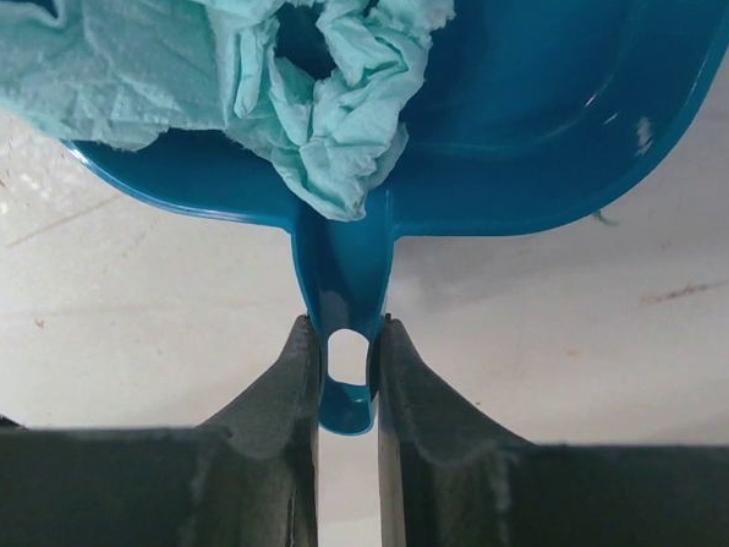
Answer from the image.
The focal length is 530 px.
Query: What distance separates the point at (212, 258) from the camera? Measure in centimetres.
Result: Around 15.7 cm
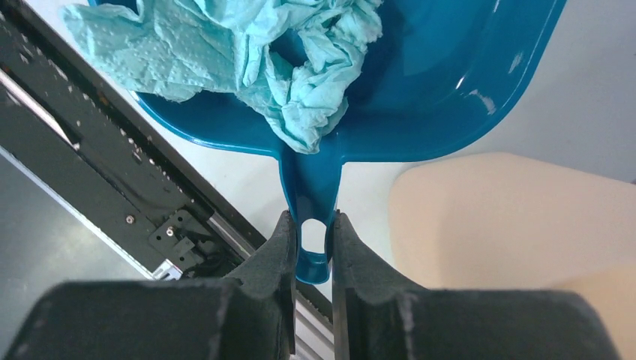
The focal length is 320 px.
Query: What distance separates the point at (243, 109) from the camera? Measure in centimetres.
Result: Around 11.5 cm
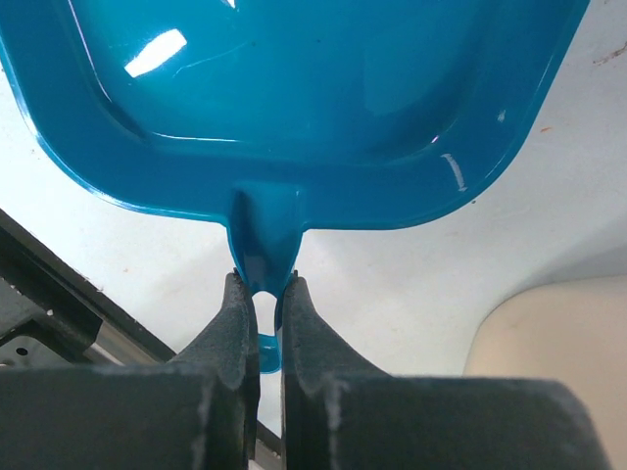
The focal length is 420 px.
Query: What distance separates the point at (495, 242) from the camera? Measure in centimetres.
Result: Around 23.4 cm
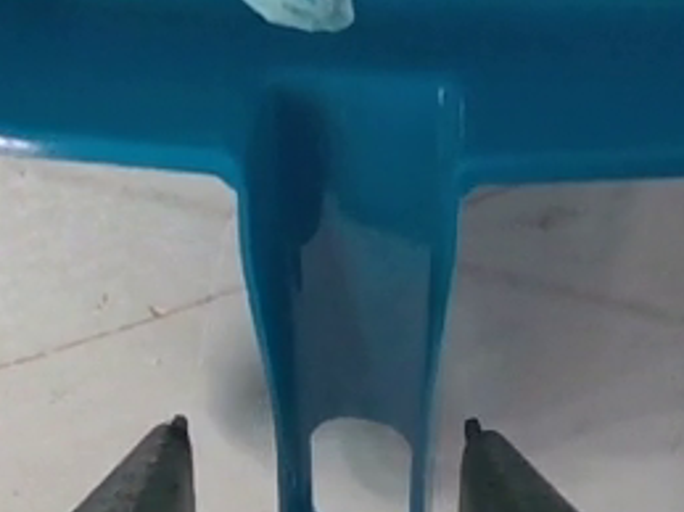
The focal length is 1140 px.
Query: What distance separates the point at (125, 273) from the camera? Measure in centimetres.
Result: Around 14.5 cm
